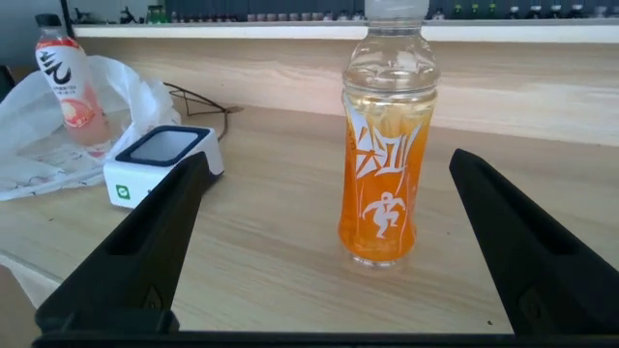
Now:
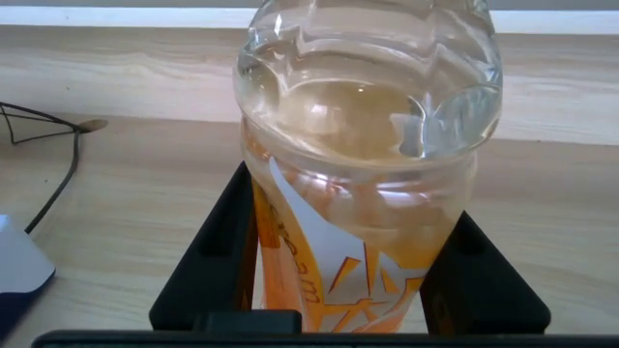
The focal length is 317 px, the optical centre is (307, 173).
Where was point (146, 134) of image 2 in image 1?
[270, 116]
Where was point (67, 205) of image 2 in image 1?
[225, 147]
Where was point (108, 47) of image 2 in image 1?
[255, 57]
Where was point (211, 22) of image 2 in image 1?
[330, 37]
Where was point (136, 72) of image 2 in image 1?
[269, 74]
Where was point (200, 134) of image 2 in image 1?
[307, 119]
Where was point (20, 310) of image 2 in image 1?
[210, 185]
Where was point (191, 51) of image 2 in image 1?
[310, 60]
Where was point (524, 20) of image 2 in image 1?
[551, 35]
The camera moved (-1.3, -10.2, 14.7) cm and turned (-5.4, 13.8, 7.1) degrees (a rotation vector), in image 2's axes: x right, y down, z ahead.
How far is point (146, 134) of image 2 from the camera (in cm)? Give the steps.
Same point in image 1: (270, 116)
Lens distortion: small
Corrected for the turn = (270, 116) rotated by (5.4, -13.8, -7.1) degrees = (178, 90)
Shift in y = 90 - 134 = -44 px
Pixels from centre = 90 - 173 = -83 px
Depth = (focal length · move down - pixels from centre · move ahead) / shift = (317 · (-10.2) - (-83) · 14.7) / (-44) = (-3233.4 - (-1220.1)) / (-44) = -2013.3 / (-44) = 45.8 cm
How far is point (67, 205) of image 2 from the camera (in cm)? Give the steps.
Same point in image 1: (225, 147)
Lens distortion: small
Corrected for the turn = (225, 147) rotated by (5.4, -13.8, -7.1) degrees = (130, 129)
Shift in y = 129 - 205 = -76 px
Pixels from centre = 129 - 173 = -44 px
Depth = (focal length · move down - pixels from centre · move ahead) / shift = (317 · (-10.2) - (-44) · 14.7) / (-76) = (-3233.4 - (-646.8)) / (-76) = -2586.6 / (-76) = 34.0 cm
